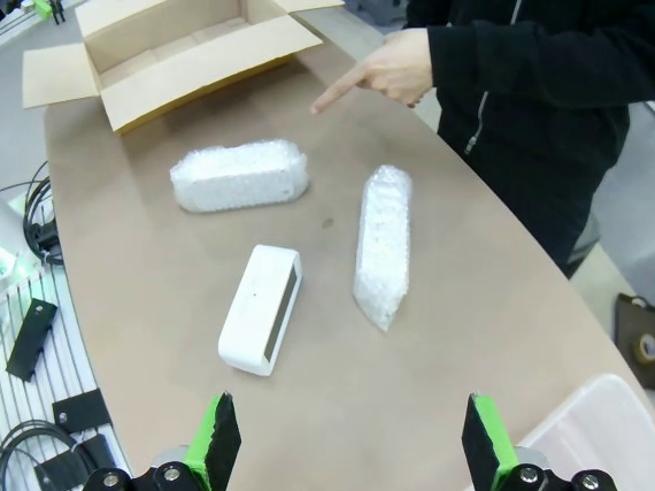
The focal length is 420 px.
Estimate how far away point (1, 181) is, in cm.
177.1
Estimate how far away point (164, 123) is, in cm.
64.6
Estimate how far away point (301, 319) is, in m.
0.492
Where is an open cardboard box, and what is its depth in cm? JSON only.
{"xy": [176, 45], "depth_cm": 75.5}
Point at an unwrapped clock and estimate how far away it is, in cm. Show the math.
Location: (262, 306)
Edge pixels: (240, 370), (281, 247)
Size in pixels = sqrt((281 - 240)^2 + (370 - 247)^2) = 130 px
Physical size: about 13.8 cm
Depth = focal length * physical size / size in pixels = 420 * 13.8 / 130 = 44.6 cm
